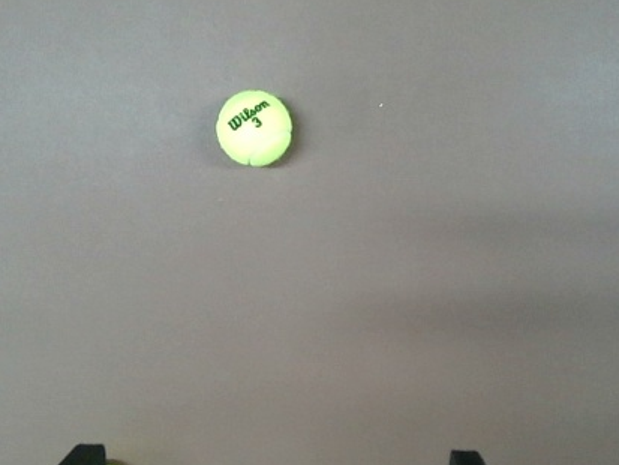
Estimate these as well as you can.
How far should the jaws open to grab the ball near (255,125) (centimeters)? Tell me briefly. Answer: Measured across, the ball near (255,125) comes to 6.7 centimeters.
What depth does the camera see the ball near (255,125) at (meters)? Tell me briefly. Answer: The estimated depth of the ball near (255,125) from the camera is 0.509 meters.
